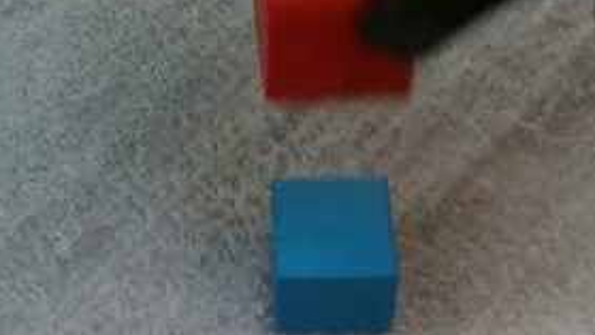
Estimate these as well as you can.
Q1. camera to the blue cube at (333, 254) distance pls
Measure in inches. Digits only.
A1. 15.7

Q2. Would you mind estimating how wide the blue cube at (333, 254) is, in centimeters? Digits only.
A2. 3.7

